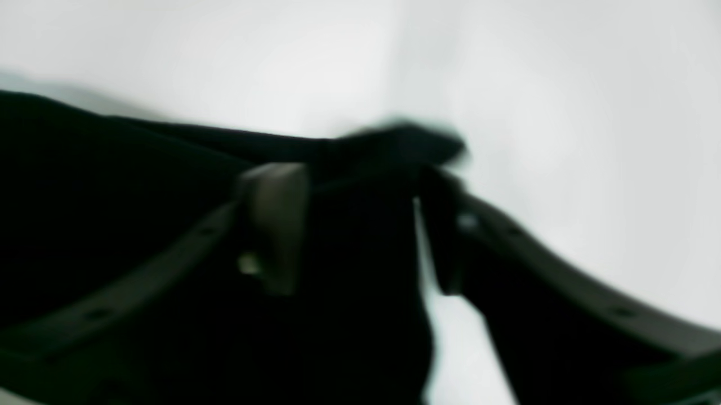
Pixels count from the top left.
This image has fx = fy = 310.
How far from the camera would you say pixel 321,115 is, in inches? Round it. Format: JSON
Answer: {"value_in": 8}
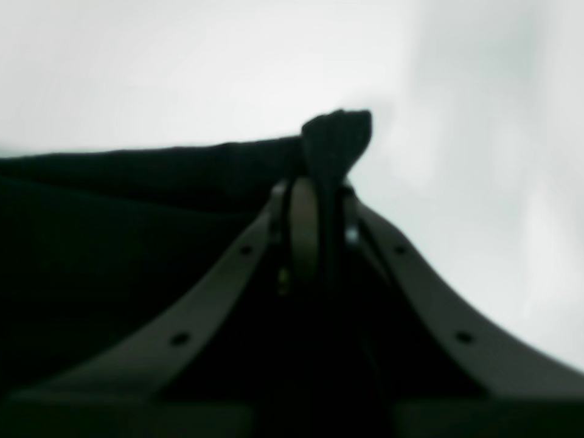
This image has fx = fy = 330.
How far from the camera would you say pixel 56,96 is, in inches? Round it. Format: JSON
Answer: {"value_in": 7}
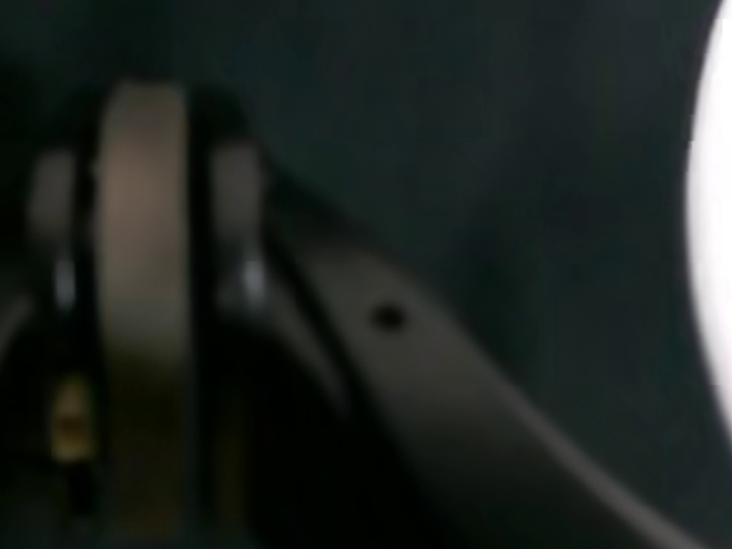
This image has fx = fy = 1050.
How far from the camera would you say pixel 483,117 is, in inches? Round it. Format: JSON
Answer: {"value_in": 7}
